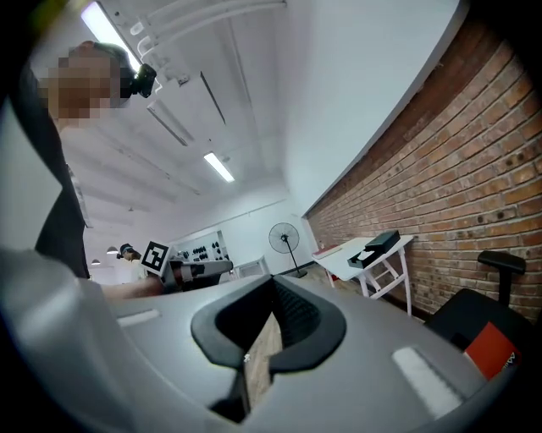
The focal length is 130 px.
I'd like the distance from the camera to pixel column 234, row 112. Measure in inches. 72.1 in
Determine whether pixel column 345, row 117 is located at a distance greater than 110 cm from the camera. Nope
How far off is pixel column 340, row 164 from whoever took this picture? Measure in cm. 101.0 cm
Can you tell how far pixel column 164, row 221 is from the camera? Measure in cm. 405.8 cm
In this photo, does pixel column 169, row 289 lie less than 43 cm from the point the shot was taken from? Yep
